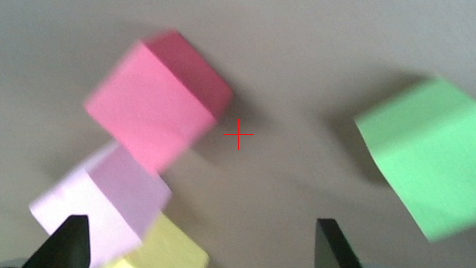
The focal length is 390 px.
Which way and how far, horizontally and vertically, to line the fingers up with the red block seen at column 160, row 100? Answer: Left by 28 millimetres and up by 52 millimetres
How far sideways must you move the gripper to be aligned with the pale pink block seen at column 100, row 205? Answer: Left by 73 millimetres
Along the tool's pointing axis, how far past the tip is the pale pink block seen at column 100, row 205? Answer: 85 millimetres
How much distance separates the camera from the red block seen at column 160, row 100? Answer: 220 millimetres
